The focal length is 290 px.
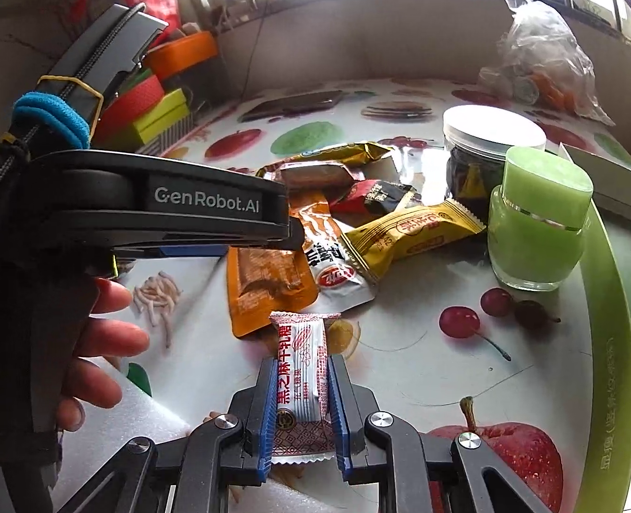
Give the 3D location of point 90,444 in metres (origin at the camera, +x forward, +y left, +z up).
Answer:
(0.107, 0.136, -0.109)

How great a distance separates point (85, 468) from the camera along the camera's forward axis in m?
0.094

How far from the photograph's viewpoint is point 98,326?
8.8cm

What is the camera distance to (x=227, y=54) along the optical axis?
1.862 ft

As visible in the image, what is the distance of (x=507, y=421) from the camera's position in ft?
0.286

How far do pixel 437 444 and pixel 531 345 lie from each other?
8.1cm

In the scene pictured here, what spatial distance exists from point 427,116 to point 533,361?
0.304 m

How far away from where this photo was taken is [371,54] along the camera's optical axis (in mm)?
492

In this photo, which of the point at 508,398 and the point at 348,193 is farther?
the point at 348,193

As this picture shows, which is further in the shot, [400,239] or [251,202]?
[400,239]

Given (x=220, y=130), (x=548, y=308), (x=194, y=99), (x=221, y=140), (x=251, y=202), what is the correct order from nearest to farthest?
(x=251, y=202) < (x=548, y=308) < (x=221, y=140) < (x=220, y=130) < (x=194, y=99)

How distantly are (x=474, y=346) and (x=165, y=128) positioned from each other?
0.606 metres

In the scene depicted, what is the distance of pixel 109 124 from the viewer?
37.9cm

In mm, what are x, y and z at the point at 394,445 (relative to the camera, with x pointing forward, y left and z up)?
(62, -22, -49)

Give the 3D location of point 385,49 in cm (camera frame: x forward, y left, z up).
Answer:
(47.3, -14.7, 42.9)

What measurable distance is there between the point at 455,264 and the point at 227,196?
0.416ft

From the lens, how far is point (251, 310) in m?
0.152

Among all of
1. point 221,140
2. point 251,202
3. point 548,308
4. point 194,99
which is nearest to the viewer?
point 251,202

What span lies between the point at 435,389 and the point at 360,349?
40mm

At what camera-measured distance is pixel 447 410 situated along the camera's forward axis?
0.099m

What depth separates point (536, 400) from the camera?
0.088m

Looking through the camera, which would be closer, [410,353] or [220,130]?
[410,353]

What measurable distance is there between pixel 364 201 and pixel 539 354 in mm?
137
